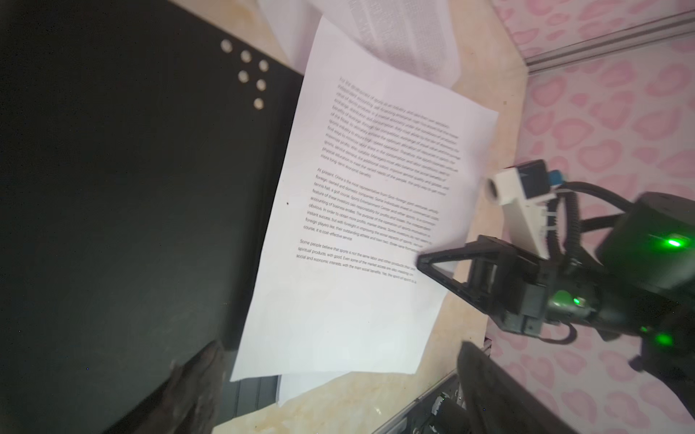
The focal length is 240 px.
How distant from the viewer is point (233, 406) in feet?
0.74

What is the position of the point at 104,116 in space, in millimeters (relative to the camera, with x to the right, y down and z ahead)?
(-144, -58, 149)

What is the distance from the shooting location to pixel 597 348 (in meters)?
0.56

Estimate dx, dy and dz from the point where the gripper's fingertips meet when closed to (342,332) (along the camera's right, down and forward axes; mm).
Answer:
(5, 66, 169)

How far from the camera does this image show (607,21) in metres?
0.51

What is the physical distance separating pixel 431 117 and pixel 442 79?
0.575 ft

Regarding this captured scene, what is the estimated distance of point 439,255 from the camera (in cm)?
25.7

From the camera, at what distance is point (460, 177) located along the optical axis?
0.27 m

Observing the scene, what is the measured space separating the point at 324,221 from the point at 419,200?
10.6 centimetres

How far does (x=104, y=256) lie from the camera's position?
0.515 ft

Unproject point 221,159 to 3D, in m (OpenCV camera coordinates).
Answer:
(-0.094, -0.043, 0.194)

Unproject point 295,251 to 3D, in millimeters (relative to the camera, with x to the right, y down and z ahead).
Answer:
(-41, 31, 234)

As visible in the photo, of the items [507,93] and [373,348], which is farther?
[507,93]

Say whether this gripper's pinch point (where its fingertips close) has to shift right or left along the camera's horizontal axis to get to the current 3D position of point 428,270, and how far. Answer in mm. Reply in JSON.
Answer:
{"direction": "right", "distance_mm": 98}

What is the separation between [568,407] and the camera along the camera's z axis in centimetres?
59.3

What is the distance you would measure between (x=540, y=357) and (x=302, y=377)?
703 millimetres

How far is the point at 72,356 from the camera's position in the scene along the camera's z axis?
153 mm

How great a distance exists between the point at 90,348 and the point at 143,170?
11.4 centimetres

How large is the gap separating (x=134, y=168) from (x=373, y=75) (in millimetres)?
217

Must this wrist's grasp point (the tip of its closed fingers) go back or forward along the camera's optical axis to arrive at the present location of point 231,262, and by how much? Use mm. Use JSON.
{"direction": "forward", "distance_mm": 113}

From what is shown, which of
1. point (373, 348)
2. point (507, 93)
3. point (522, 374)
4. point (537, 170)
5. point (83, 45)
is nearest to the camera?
point (83, 45)

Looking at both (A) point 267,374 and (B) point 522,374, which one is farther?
(B) point 522,374

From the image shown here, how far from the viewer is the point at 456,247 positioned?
27.3cm

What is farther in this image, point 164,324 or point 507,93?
point 507,93

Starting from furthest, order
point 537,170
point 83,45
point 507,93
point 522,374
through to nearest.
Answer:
point 522,374, point 507,93, point 537,170, point 83,45

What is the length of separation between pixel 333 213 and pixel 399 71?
15.4 cm

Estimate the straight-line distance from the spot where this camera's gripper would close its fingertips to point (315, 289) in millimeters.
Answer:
154
